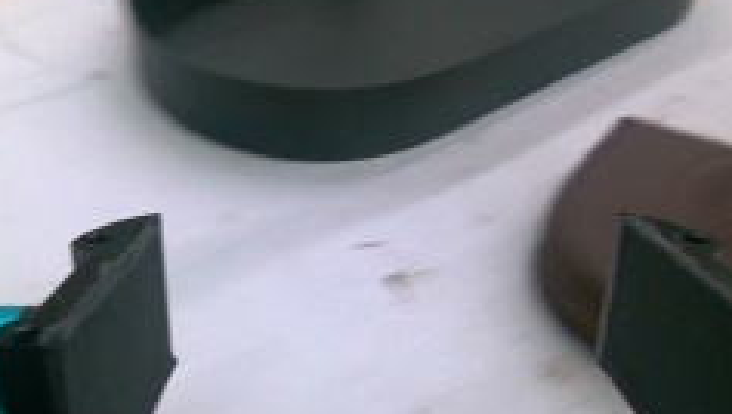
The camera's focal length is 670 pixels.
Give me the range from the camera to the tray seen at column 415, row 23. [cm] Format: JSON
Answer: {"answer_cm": 31.2}
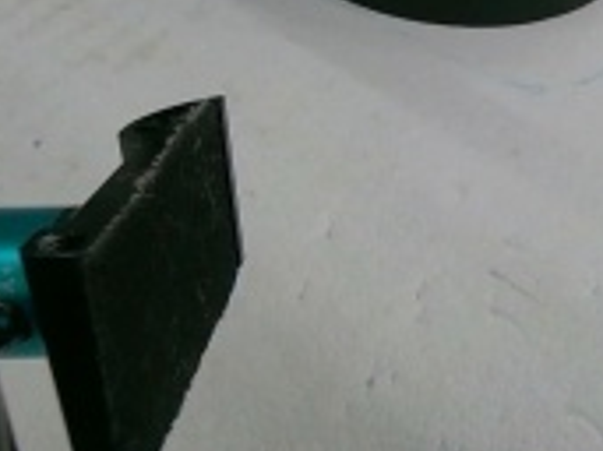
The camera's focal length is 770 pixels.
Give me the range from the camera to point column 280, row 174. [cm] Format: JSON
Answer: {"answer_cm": 20.8}
